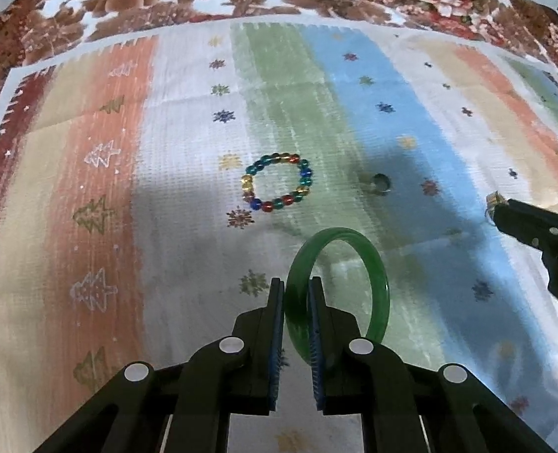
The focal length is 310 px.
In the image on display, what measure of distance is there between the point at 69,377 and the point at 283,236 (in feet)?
0.690

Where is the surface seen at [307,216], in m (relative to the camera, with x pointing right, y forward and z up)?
(0.024, 0.256, 0.008)

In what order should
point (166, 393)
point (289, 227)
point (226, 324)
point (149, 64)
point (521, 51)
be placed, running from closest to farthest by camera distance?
point (166, 393), point (226, 324), point (289, 227), point (149, 64), point (521, 51)

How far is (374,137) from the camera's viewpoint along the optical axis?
308 millimetres

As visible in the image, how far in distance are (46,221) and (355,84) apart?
1.272 ft

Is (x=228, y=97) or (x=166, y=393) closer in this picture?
(x=166, y=393)

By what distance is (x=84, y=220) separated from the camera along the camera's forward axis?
23.6 cm

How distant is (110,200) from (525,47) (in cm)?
110.2

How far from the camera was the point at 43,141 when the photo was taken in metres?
0.278

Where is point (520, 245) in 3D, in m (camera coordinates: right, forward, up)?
(0.257, 0.251, -0.024)

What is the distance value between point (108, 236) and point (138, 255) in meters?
0.036

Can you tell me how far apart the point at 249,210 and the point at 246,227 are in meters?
0.017

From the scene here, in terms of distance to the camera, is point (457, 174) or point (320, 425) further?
point (457, 174)

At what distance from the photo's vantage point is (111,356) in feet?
0.607

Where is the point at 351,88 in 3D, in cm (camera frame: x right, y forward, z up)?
(9.0, 34.8, 17.4)

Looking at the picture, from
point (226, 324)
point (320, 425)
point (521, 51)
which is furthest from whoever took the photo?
point (521, 51)

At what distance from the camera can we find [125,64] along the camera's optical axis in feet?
1.150

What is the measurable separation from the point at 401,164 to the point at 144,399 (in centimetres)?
30.0

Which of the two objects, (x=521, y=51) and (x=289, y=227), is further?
(x=521, y=51)

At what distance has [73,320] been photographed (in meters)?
0.194

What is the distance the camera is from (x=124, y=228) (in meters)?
0.237

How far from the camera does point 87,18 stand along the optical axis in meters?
0.424

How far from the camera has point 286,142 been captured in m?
0.294
